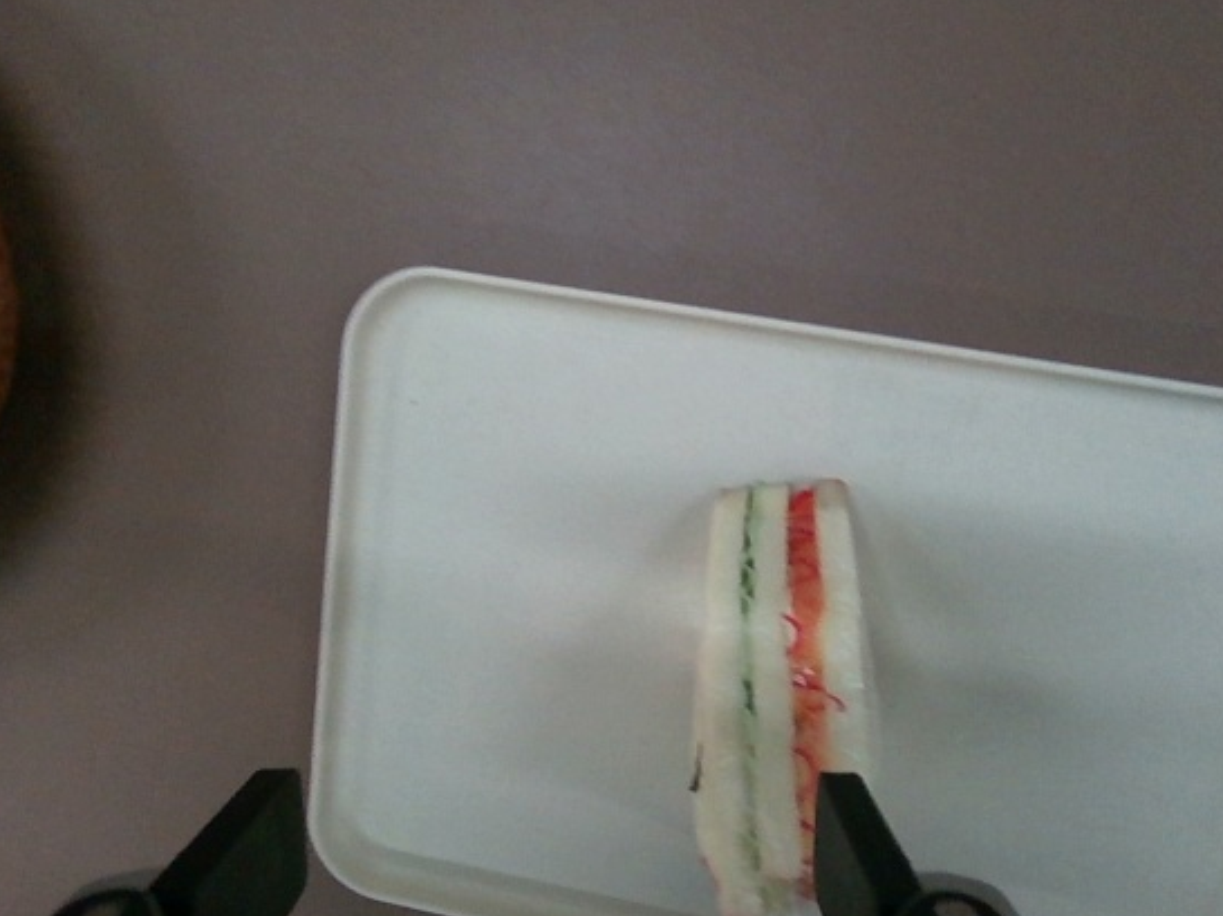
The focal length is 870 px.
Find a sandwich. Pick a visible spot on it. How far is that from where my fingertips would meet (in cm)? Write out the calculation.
Where the fingertips would meet: at (566, 782), depth ≈ 16.3 cm
Sandwich: at (785, 695), depth ≈ 27.2 cm
Forward = object depth - fingertip depth = 27.2 - 16.3 = 10.9 cm
Right of the fingertips ≈ 6.0 cm
Down from the fingertips ≈ 0.7 cm
Total distance = √(forward² + right² + down²) = √(10.9² + 6.0² + 0.7²) = 12.5 cm
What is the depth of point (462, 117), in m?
0.317
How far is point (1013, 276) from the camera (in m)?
0.300
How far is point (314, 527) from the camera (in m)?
0.357
